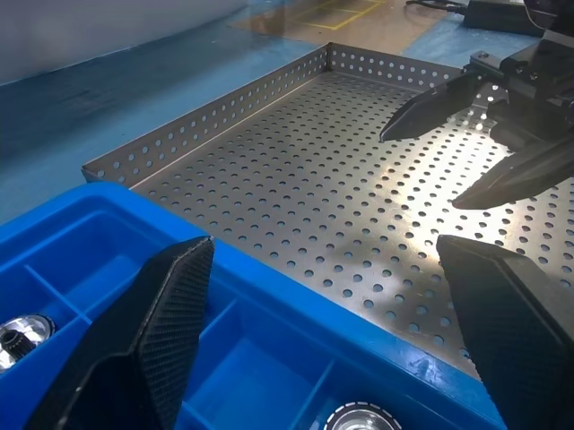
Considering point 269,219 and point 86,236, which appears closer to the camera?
point 86,236

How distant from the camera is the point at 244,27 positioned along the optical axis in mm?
696

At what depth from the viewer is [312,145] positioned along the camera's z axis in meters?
0.36

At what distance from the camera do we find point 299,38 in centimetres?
64.4

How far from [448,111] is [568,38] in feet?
0.23

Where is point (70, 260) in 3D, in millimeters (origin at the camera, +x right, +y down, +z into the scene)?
(-132, 26, 209)

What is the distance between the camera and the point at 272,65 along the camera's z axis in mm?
538

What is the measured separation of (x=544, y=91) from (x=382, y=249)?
0.442 feet

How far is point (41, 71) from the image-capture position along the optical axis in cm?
48.6

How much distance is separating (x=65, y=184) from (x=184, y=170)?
105 mm

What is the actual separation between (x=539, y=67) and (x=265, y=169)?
21.8 centimetres

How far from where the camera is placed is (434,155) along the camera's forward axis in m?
0.35

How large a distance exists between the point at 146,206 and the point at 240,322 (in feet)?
0.29

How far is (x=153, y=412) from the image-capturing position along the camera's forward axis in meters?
0.06

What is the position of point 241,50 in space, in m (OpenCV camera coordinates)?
(-0.080, -0.287, 0.591)

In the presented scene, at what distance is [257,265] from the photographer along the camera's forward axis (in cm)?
17.2

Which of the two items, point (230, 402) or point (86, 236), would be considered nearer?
point (230, 402)

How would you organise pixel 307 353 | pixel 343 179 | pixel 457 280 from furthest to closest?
pixel 343 179 → pixel 307 353 → pixel 457 280

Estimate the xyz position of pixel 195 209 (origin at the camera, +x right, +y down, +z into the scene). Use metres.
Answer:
(-0.077, -0.007, 0.290)

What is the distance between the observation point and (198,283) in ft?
0.30

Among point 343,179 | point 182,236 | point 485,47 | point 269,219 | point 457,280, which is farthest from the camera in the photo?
point 485,47

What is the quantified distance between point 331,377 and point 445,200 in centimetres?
20.5

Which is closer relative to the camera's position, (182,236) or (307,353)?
(307,353)
